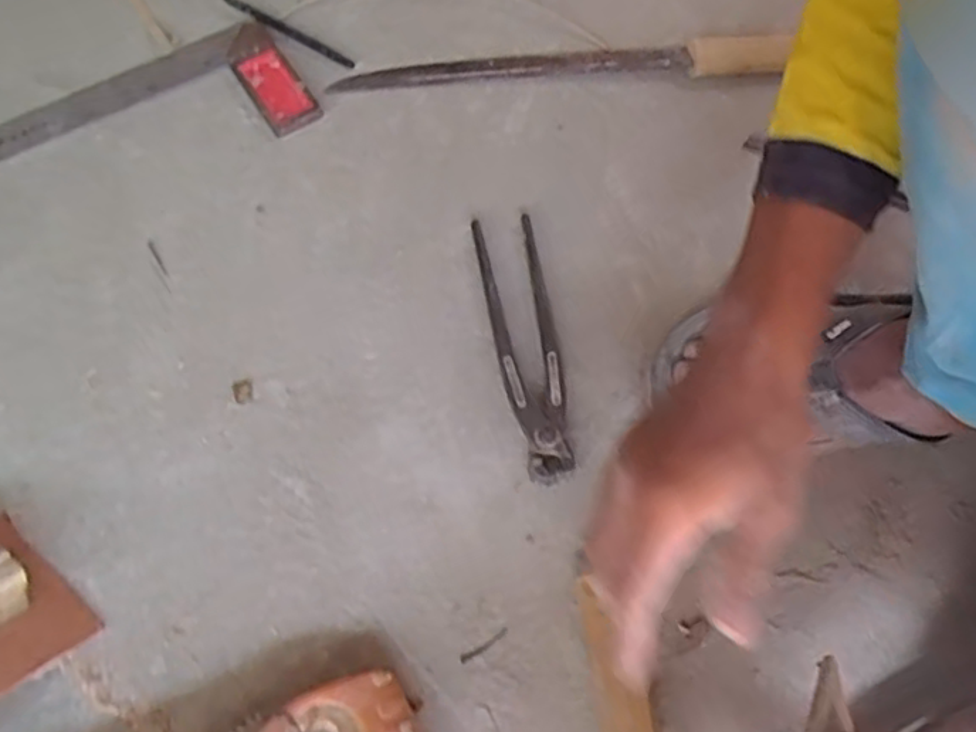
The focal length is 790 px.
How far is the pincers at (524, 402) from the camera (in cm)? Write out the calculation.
Opposite edges: (479, 220), (534, 479)
Real size ≈ 17.2 cm
Apparent size = √((534 − 479)² + (479 − 220)²) = 265 px
Depth = focal length × real size / apparent size = 790 × 17.2 / 265 = 51.3 cm
